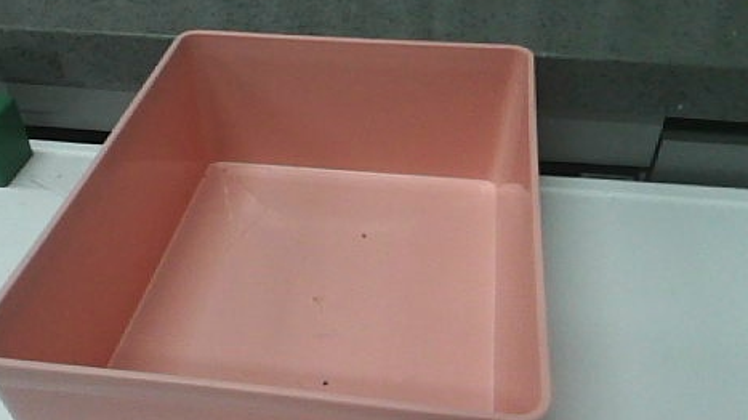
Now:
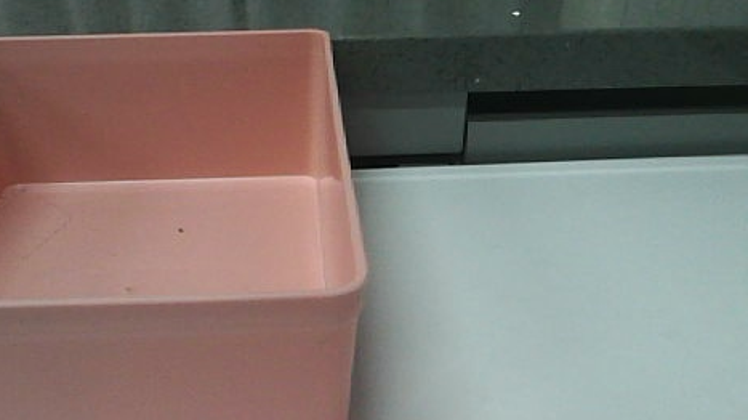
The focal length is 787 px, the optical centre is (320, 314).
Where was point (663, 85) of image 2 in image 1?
out of view
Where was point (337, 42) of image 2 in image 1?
[540, 59]
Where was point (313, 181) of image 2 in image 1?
[497, 187]
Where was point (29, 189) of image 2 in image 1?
[230, 169]
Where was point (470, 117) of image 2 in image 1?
[664, 135]
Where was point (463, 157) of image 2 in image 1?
[651, 172]
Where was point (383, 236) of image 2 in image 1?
[557, 264]
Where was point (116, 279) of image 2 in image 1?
[304, 283]
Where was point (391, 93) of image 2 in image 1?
[587, 109]
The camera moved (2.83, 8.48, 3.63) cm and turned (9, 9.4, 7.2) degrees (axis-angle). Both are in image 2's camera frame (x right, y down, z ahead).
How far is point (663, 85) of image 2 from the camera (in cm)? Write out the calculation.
In image 1: out of view, so can't triangulate
Estimated depth ≈ 54.4 cm
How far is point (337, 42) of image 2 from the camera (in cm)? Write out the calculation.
In image 1: (540, 59)
Lens distortion: small
Without the rotation = (540, 59) rotated by (-9, -9.4, -7.2) degrees = (377, 179)
Disparity in y = 179 − 42 = 137 px
Pixels from centre = 179 − 314 = -135 px
Depth = (focal length × move down − pixels from centre × move ahead) / disparity = (787 × 8.48 − (-135) × 3.63) / 137 = (6673.76 − (-490.05)) / 137 = 7163.81 / 137 = 52.3 cm
